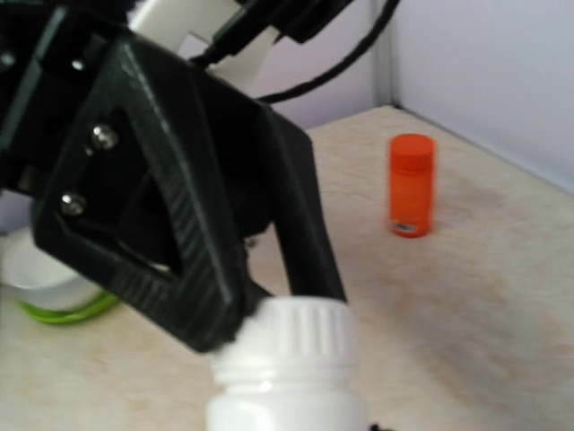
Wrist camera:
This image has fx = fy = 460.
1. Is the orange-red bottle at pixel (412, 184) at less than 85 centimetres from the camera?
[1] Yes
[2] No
1
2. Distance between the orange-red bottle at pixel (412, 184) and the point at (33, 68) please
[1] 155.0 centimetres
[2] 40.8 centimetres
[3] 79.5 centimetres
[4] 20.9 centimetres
2
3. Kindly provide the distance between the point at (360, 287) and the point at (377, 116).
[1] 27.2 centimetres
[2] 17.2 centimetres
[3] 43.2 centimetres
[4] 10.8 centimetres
3
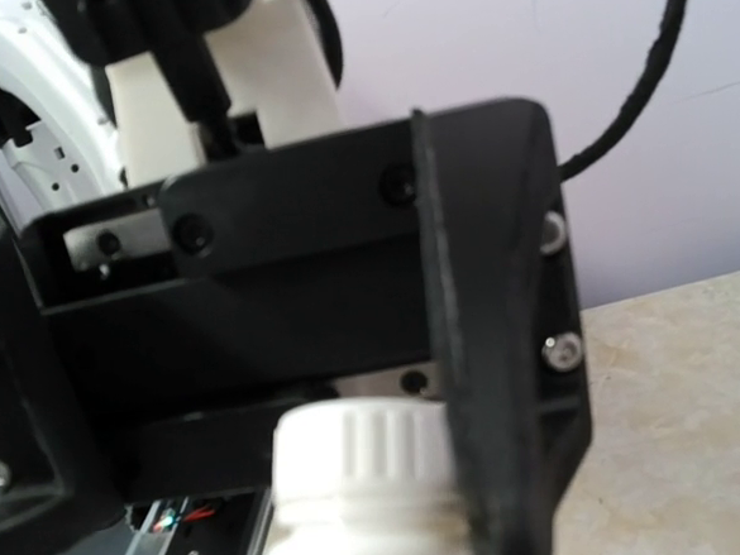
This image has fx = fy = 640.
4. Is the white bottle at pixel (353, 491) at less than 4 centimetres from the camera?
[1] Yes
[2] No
2
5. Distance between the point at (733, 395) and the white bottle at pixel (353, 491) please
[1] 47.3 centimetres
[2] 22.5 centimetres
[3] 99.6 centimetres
1
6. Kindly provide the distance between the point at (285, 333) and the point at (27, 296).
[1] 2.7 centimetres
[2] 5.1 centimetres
2
